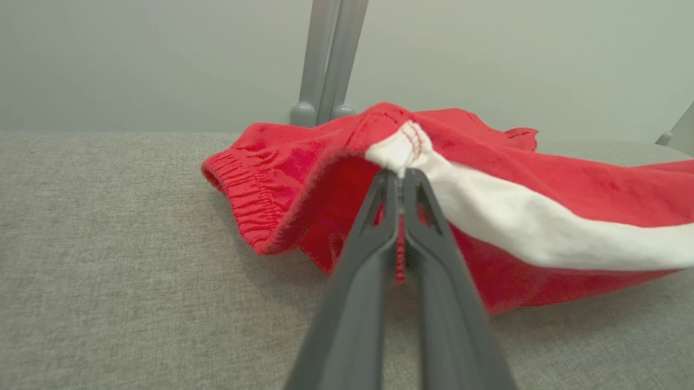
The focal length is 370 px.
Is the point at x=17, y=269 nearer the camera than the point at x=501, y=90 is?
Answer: yes
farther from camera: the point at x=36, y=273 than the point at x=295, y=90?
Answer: no
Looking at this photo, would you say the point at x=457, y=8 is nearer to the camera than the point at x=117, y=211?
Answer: no
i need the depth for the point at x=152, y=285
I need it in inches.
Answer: 6.9 inches
